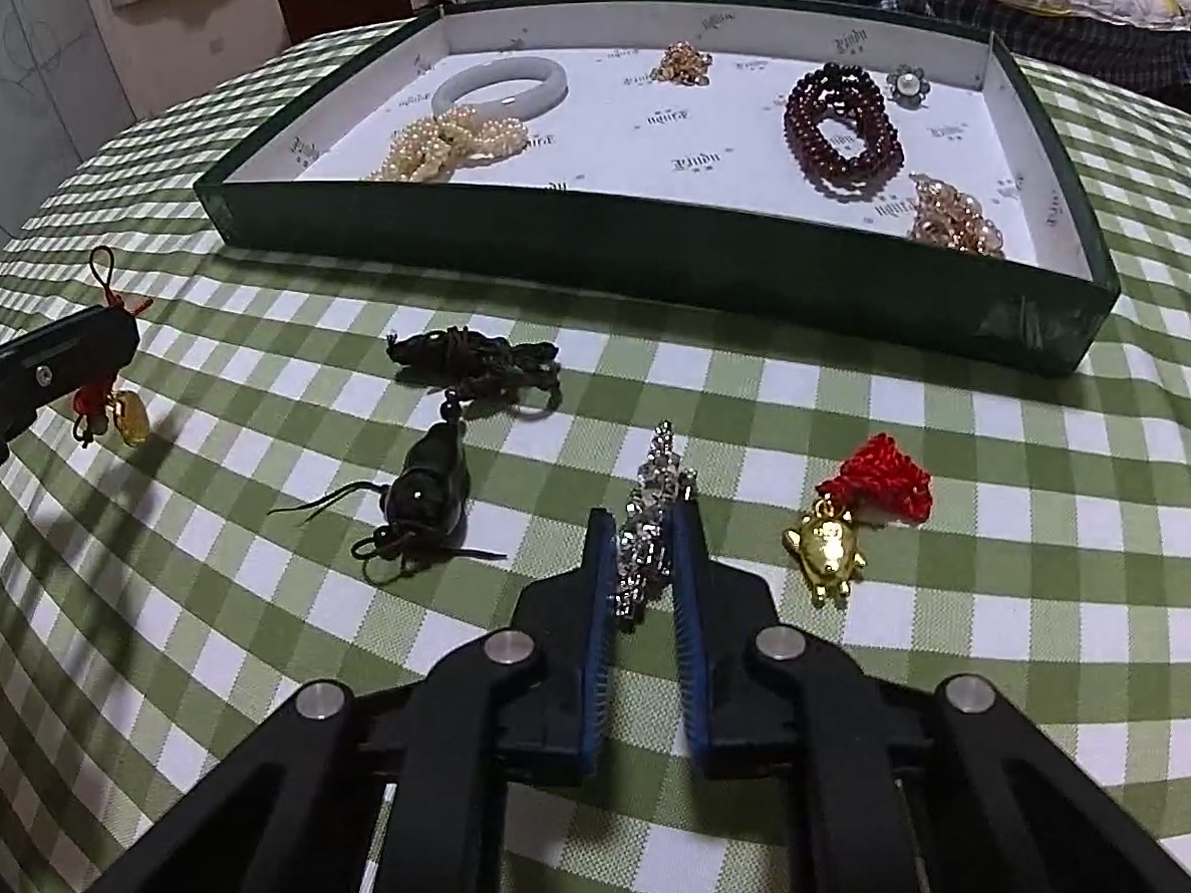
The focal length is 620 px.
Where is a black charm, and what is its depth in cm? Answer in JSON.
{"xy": [484, 369], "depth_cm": 15.5}
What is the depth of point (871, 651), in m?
0.109
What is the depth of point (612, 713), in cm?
10.6
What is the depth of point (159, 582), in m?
0.126
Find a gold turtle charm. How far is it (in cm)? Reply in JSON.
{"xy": [823, 541], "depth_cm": 12.1}
